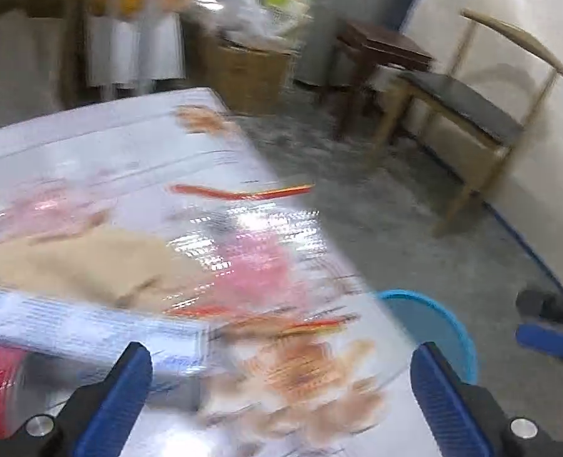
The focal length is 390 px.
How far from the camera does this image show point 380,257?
106.3 cm

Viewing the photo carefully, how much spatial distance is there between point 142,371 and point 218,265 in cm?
20.9

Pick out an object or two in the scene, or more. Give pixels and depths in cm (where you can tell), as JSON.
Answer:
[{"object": "long blue-white box", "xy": [58, 324], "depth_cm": 19.2}, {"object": "wicker basket", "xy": [246, 68], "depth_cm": 132.2}, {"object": "red strip wrapper", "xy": [279, 194]}, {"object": "pink wrapper", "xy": [258, 262], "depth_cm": 32.1}, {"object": "wooden chair", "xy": [471, 105], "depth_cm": 107.2}, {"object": "flowered table", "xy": [177, 456], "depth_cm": 19.7}]

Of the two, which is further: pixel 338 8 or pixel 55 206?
pixel 338 8

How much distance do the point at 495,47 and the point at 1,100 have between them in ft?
5.811

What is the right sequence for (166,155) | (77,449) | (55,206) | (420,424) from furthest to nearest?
(166,155) > (55,206) > (420,424) > (77,449)

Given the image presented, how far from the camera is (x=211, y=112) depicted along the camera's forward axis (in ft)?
1.642

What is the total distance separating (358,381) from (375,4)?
69.79 inches

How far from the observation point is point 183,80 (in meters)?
1.525

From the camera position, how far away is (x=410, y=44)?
52.38 inches

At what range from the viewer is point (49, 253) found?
253 mm

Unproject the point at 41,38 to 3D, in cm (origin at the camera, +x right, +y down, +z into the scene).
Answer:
(-74.9, -61.3, 92.9)

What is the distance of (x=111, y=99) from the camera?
118.1 cm

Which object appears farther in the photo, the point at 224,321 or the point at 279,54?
the point at 279,54

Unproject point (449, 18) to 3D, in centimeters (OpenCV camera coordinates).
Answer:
(73.4, -93.2, 138.9)

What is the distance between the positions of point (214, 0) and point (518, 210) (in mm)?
1528

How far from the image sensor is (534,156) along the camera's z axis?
120.0 cm

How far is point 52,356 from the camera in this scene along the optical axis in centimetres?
18.2
